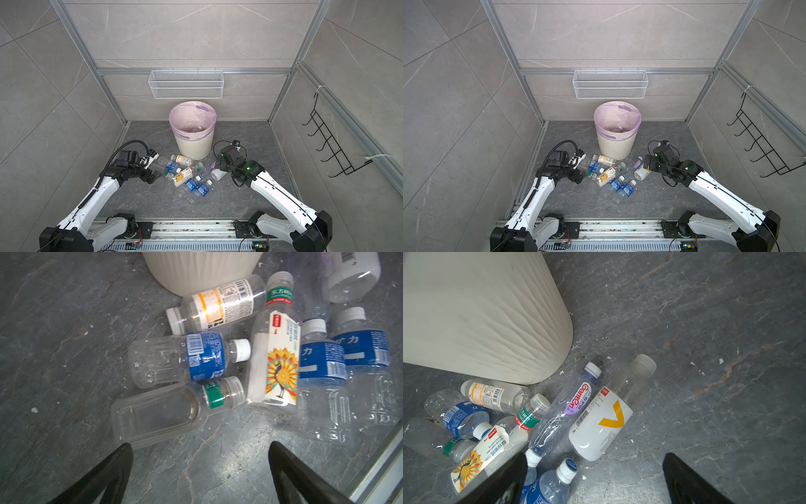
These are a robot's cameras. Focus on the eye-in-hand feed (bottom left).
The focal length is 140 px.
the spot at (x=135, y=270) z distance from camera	0.264 m
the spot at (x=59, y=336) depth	0.234 m
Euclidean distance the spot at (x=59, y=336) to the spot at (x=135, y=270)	0.170 m
